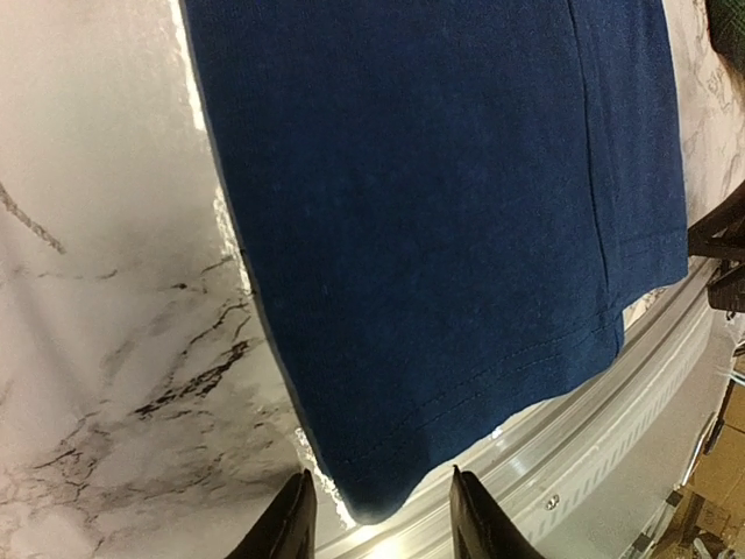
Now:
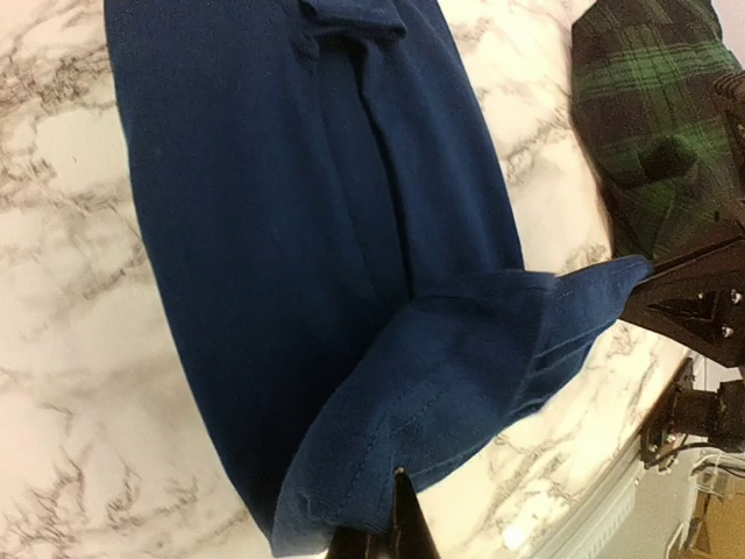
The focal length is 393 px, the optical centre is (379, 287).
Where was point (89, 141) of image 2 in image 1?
out of view
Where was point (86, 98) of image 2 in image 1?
out of view
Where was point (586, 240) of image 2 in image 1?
out of view
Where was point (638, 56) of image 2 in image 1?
out of view
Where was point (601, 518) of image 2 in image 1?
[691, 330]
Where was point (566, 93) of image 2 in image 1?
out of view
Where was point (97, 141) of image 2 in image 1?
out of view
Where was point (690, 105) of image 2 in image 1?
out of view
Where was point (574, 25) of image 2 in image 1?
out of view
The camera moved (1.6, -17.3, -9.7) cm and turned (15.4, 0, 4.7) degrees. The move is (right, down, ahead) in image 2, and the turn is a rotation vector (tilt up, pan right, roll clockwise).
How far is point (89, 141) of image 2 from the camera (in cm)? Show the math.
Same point in image 1: out of view, so can't triangulate
Depth: about 13.4 cm
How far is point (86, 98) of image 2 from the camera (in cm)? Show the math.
Same point in image 1: out of view, so can't triangulate
Depth: about 13.1 cm
